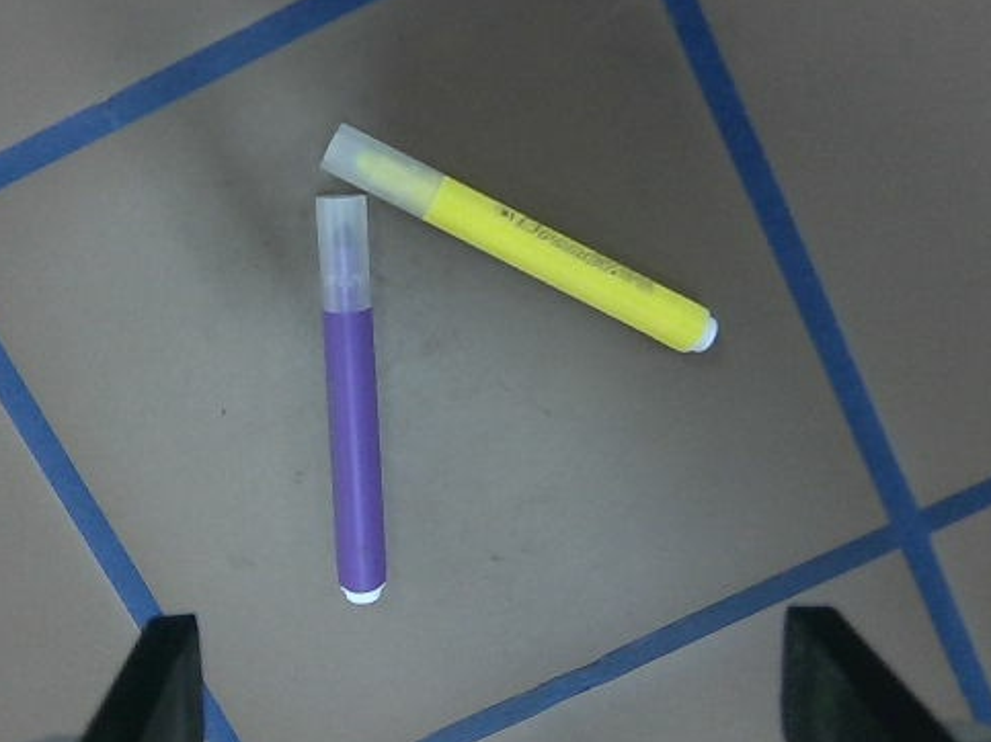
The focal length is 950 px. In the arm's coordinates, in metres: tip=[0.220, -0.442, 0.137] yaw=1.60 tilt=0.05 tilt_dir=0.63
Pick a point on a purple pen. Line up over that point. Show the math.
Purple pen: pixel (339, 214)
Where the gripper would land: (441, 400)
Gap right in the image ≈ -0.030 m
Gap up in the image ≈ 0.062 m
Image right, in the arm's axes = (cos(yaw), sin(yaw)) = (cos(1.60), sin(1.60)) = (-0.029, 1.000)
Image up, in the arm's axes = (-sin(yaw), cos(yaw)) = (-1.000, -0.029)
Move = gap right × image right + gap up × image up = -0.030 × (-0.029, 1.000) + 0.062 × (-1.000, -0.029) = (-0.061, -0.032) m
Target = tip + move = (0.220, -0.442) + (-0.061, -0.032) = (0.159, -0.474) m
Distance to move = √((-0.061)² + (-0.032)²) = 0.069 m
Already lined up (within 0.02 m)? 0.069 ≥ 0.02, so no
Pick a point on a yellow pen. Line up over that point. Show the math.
Yellow pen: pixel (458, 210)
Where the gripper would land: (441, 400)
Gap right in the image ≈ 0.005 m
Gap up in the image ≈ 0.062 m
Image right, in the arm's axes = (cos(yaw), sin(yaw)) = (cos(1.60), sin(1.60)) = (-0.029, 1.000)
Image up, in the arm's axes = (-sin(yaw), cos(yaw)) = (-1.000, -0.029)
Move = gap right × image right + gap up × image up = 0.005 × (-0.029, 1.000) + 0.062 × (-1.000, -0.029) = (-0.062, 0.003) m
Target = tip + move = (0.220, -0.442) + (-0.062, 0.003) = (0.158, -0.439) m
Distance to move = √((-0.062)² + 0.003²) = 0.062 m
Already lined up (within 0.02 m)? 0.062 ≥ 0.02, so no
